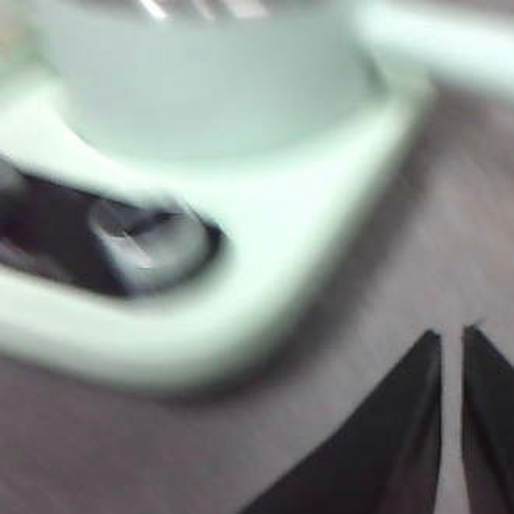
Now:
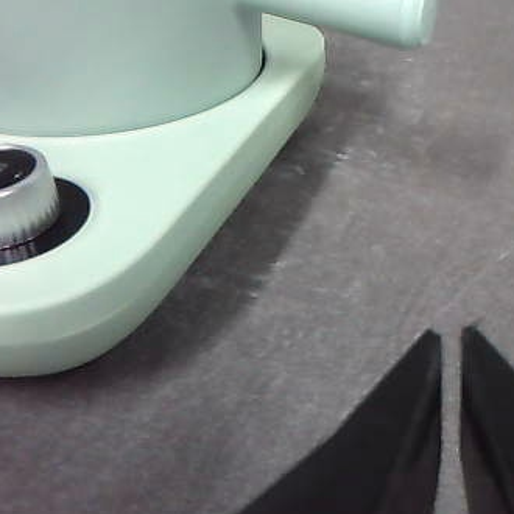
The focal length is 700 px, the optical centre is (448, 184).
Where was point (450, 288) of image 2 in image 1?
out of view
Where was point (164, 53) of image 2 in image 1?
[298, 100]
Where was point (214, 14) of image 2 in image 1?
[339, 63]
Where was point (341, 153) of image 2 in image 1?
[447, 164]
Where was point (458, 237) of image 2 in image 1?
out of view
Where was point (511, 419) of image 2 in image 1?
on the gripper
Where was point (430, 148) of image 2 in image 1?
out of view
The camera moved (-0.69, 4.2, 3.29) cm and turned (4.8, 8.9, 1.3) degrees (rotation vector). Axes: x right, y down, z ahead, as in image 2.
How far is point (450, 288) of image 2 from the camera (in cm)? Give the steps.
In image 1: out of view, so can't triangulate
Estimated depth: about 31.1 cm
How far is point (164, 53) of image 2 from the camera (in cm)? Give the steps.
In image 1: (298, 100)
Lens distortion: small
With the camera's turn undone = (298, 100) rotated by (-4.8, -8.9, -1.3) degrees = (179, 161)
Disparity in y = 161 - 53 = 108 px
Pixels from centre = 161 - 184 = -23 px
Depth = (focal length * move down - pixels from centre * move ahead) / disparity = (700 * 4.2 - (-23) * 3.29) / 108 = (2940 - (-75.67)) / 108 = 3015.67 / 108 = 27.9 cm
